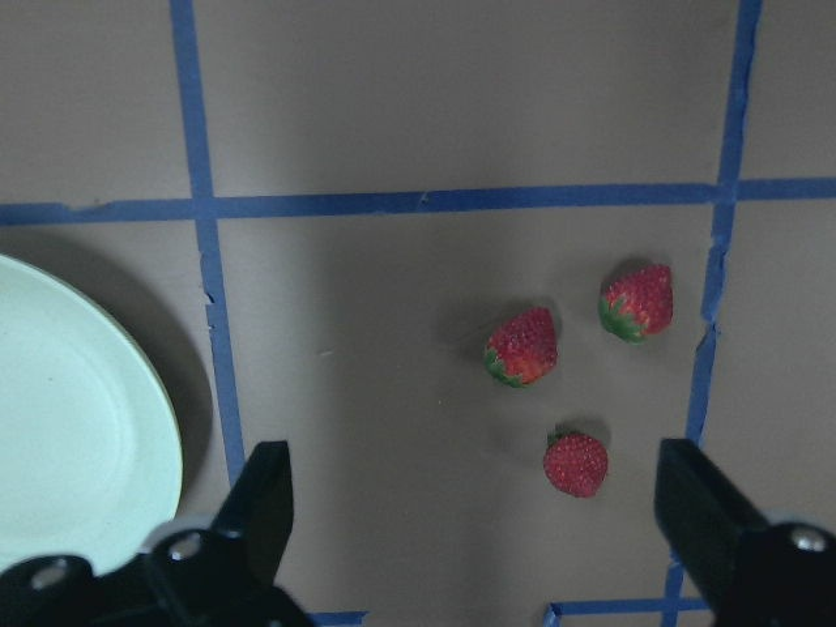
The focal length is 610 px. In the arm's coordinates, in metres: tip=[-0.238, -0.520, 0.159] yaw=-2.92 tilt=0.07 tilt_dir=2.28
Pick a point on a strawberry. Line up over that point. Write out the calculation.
Strawberry: pixel (520, 352)
Spot straight below the gripper: (448, 316)
Error right in the picture ~ 0.031 m
Error up in the picture ~ -0.010 m
Picture right, in the arm's axes = (cos(yaw), sin(yaw)) = (cos(-2.92), sin(-2.92)) = (-0.976, -0.220)
Picture up, in the arm's axes = (-sin(yaw), cos(yaw)) = (0.220, -0.976)
Move = error right * picture right + error up * picture up = 0.031 * (-0.976, -0.220) + (-0.010) * (0.220, -0.976) = (-0.032, 0.003) m
Target = tip + move = (-0.238, -0.520) + (-0.032, 0.003) = (-0.270, -0.517) m
Length of the move = sqrt((-0.032)**2 + 0.003**2) = 0.032 m
Lined up to begin with (within 0.02 m)? 0.032 >= 0.02, so no
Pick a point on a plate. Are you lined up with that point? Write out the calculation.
Plate: pixel (92, 456)
Spot straight below the gripper: (448, 316)
Error right in the picture ~ -0.178 m
Error up in the picture ~ -0.067 m
Picture right, in the arm's axes = (cos(yaw), sin(yaw)) = (cos(-2.92), sin(-2.92)) = (-0.976, -0.220)
Picture up, in the arm's axes = (-sin(yaw), cos(yaw)) = (0.220, -0.976)
Move = error right * picture right + error up * picture up = -0.178 * (-0.976, -0.220) + (-0.067) * (0.220, -0.976) = (0.159, 0.105) m
Target = tip + move = (-0.238, -0.520) + (0.159, 0.105) = (-0.079, -0.415) m
Length of the move = sqrt(0.159**2 + 0.105**2) = 0.191 m
Lined up (within 0.02 m)? 0.191 >= 0.02, so no
